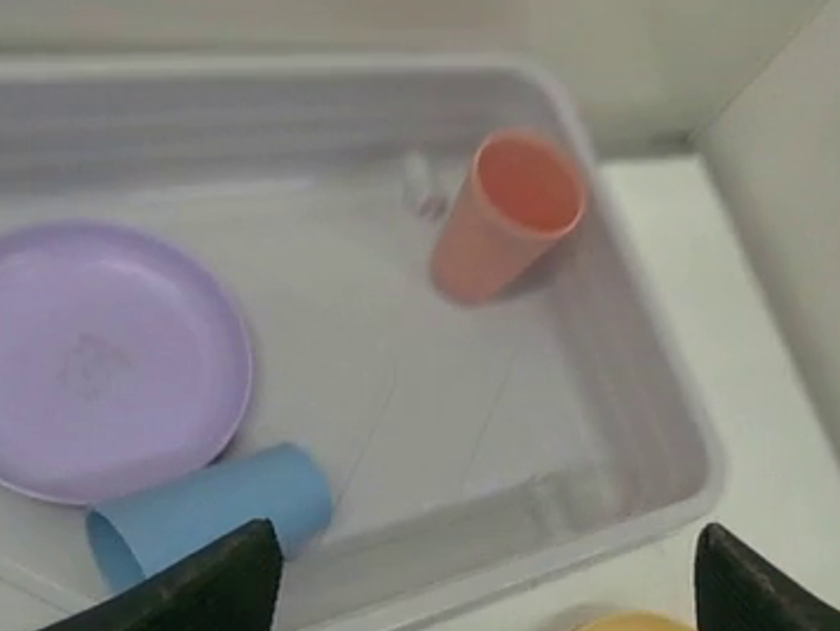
- Would a move to the left bring the gripper in line with the blue cup near 139,533? Answer yes or no.
- Yes
- how far ahead along the gripper direction is the blue cup near 139,533
Tell me briefly.
- Close to 7.7 inches.
